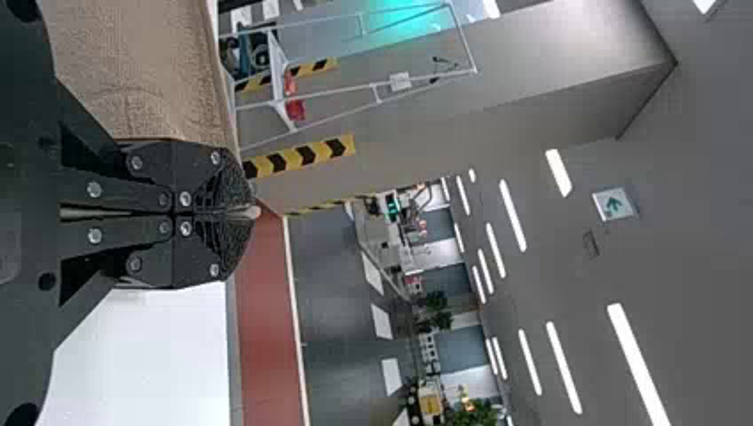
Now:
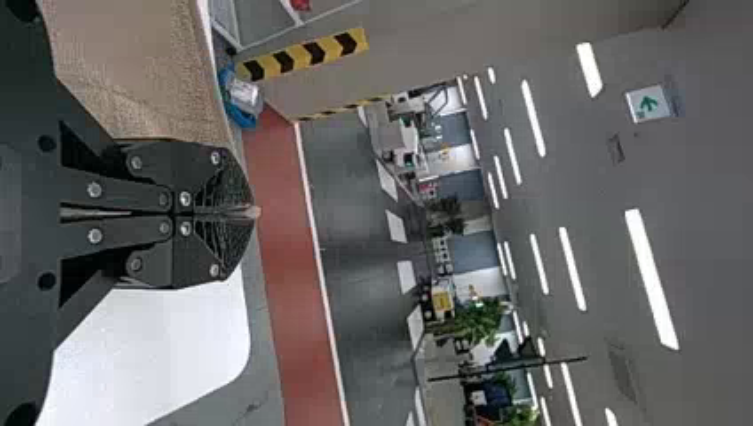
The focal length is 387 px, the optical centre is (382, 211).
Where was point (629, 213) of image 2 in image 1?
[612, 308]
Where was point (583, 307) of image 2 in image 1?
[578, 410]
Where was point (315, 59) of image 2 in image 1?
[306, 160]
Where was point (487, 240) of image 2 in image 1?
[475, 336]
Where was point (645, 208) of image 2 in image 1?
[627, 303]
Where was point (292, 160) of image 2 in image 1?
[278, 253]
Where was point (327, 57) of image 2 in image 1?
[317, 159]
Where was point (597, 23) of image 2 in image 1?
[562, 134]
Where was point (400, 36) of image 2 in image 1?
[385, 142]
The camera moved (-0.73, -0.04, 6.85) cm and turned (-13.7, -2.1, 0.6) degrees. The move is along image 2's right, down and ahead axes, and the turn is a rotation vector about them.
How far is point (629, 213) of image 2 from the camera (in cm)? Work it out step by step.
Same point in image 1: (612, 308)
Lens distortion: small
Without the rotation = (612, 308) rotated by (13.7, 2.1, -0.6) degrees = (625, 212)
Disparity in x = 625 − 629 = -4 px, too small to triangulate
Depth ≈ 357.3 cm
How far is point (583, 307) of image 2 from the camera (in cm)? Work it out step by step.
Same point in image 1: (578, 410)
Lens distortion: small
Without the rotation = (578, 410) rotated by (13.7, 2.1, -0.6) degrees = (580, 305)
Disparity in x = 580 − 583 = -3 px, too small to triangulate
Depth ≈ 564.0 cm
